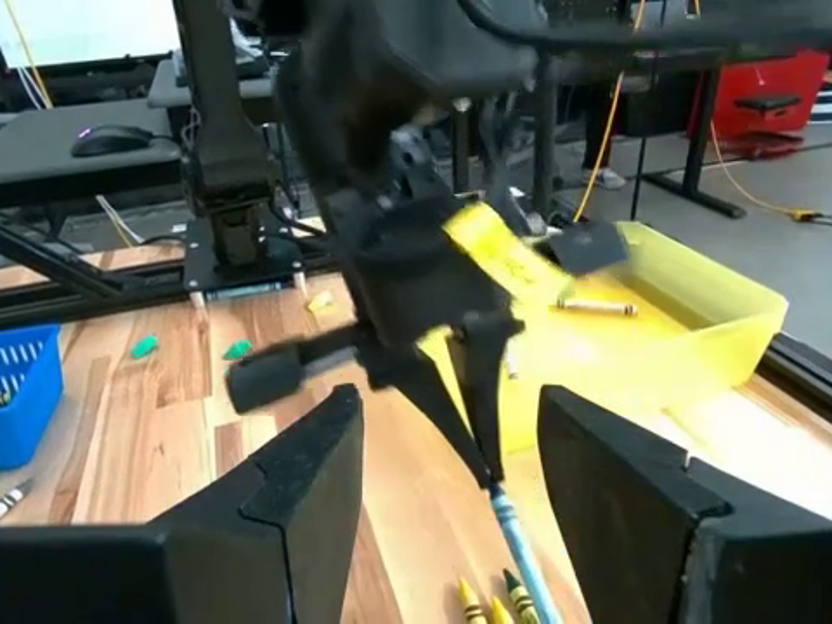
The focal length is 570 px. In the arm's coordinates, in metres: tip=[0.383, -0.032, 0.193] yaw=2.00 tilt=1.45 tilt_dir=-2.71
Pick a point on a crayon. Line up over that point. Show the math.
Crayon: pixel (16, 494)
Going straight down, the gripper lands: below the picture
Offset right in the picture ≈ -0.283 m
Offset up in the picture ≈ 0.184 m
Picture right, in the arm's axes = (cos(yaw), sin(yaw)) = (cos(2.00), sin(2.00)) = (-0.416, 0.909)
Picture up, in the arm's axes = (-sin(yaw), cos(yaw)) = (-0.909, -0.416)
Move = offset right × picture right + offset up × picture up = -0.283 × (-0.416, 0.909) + 0.184 × (-0.909, -0.416) = (-0.050, -0.334) m
New position = tip + move = (0.383, -0.032) + (-0.050, -0.334) = (0.333, -0.366) m
Length of the move = √((-0.050)² + (-0.334)²) = 0.338 m
Lined up before the move (within 0.02 m)? 0.338 ≥ 0.02, so no
